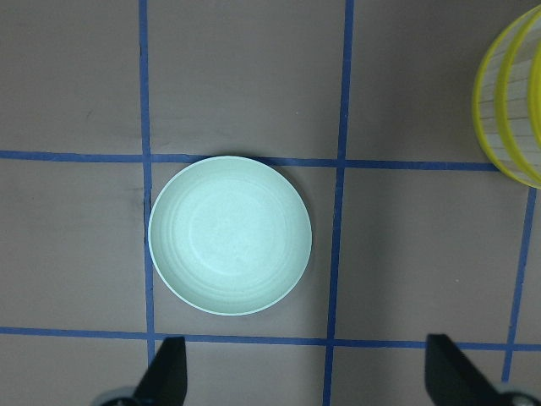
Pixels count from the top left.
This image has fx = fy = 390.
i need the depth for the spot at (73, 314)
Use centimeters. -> 52.6 cm
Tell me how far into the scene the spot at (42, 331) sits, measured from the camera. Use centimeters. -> 53.0 cm
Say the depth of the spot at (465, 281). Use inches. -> 20.1 in
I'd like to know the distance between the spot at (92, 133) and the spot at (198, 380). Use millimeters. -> 357 mm
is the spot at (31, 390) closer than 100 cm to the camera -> yep
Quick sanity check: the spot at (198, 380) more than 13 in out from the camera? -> yep
